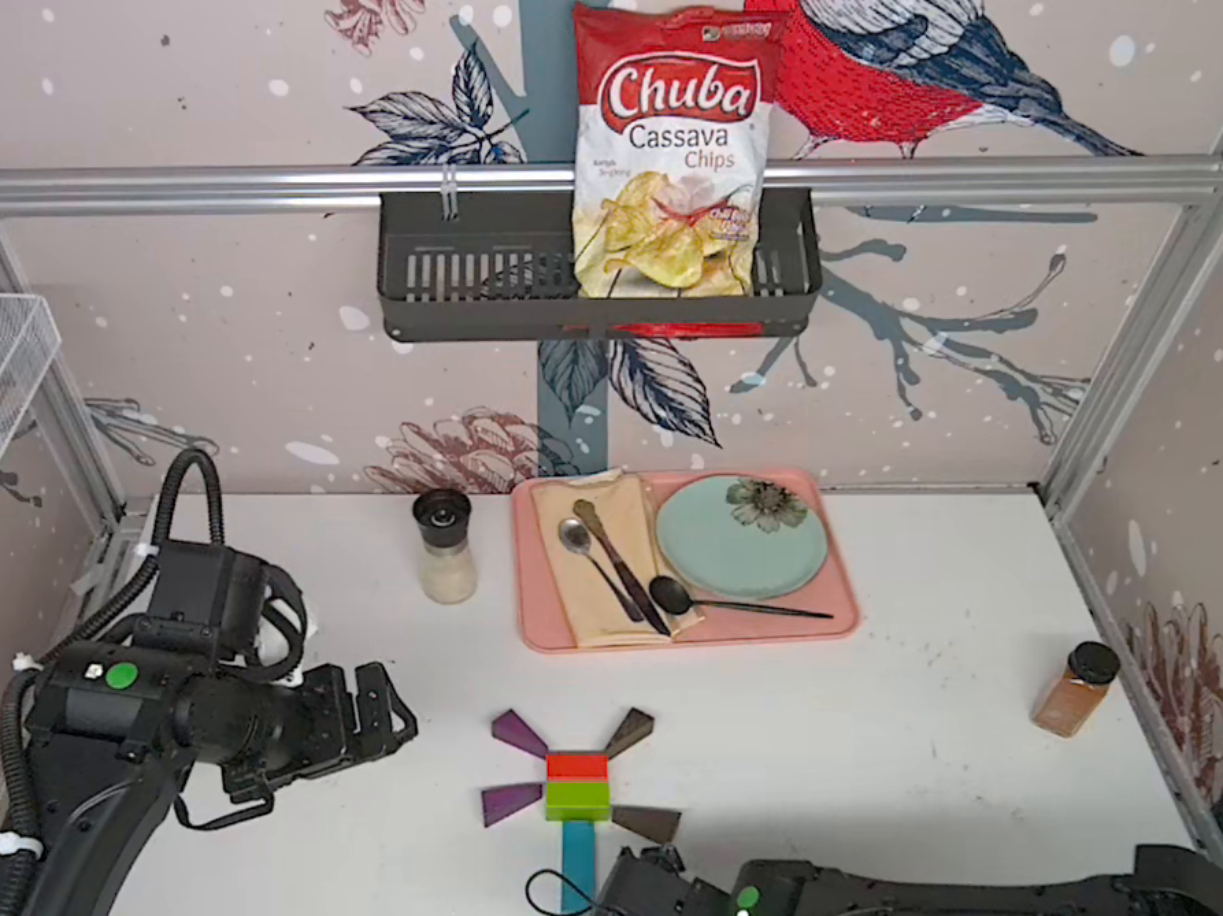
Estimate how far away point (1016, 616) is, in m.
1.120
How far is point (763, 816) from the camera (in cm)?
95.9
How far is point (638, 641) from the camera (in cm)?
107.1
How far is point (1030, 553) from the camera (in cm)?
118.0
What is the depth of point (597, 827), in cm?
94.8
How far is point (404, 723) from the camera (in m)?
0.729
